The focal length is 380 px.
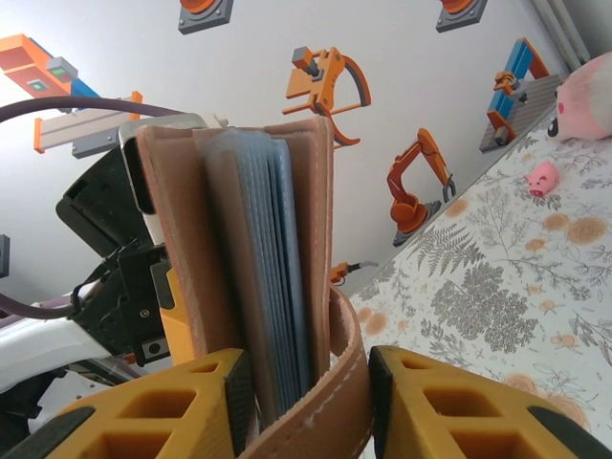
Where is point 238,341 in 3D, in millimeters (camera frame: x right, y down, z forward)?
(-18, 30, 99)

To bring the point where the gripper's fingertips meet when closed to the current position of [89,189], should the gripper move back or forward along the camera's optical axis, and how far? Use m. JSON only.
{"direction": "forward", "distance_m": 0.146}

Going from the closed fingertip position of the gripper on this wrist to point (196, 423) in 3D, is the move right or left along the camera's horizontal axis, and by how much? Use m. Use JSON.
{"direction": "left", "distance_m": 0.018}

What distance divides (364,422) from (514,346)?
1.318 feet

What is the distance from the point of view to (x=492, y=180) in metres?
0.616

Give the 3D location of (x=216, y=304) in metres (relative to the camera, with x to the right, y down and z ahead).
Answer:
(-0.023, 0.019, 0.095)

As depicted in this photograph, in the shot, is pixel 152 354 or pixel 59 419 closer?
pixel 59 419

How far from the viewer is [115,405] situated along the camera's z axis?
65mm

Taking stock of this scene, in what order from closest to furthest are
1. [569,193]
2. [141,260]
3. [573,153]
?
1. [141,260]
2. [569,193]
3. [573,153]

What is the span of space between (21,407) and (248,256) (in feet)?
1.507

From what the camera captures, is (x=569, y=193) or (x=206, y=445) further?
(x=569, y=193)

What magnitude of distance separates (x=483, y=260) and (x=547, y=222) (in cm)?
9.2

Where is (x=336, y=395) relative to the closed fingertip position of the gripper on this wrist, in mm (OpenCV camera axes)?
(5, -3, -23)

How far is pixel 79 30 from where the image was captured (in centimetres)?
54.8

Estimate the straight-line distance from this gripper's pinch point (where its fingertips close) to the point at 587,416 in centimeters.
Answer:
35.6

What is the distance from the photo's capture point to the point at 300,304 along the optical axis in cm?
9.2

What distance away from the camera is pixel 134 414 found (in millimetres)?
66

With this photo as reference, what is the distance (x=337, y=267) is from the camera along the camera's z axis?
0.756 meters

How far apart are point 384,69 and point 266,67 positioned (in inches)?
7.90

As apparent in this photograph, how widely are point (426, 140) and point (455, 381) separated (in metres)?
0.680

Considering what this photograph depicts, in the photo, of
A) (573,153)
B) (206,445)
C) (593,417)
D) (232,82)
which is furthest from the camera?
(232,82)

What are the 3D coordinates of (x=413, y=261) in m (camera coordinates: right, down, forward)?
(0.178, 0.055, 0.629)

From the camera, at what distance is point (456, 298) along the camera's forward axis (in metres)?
0.511

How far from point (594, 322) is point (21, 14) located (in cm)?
81.0

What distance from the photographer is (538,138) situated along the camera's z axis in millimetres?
600

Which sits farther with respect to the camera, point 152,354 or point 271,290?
point 152,354

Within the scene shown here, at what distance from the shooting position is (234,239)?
0.088 m
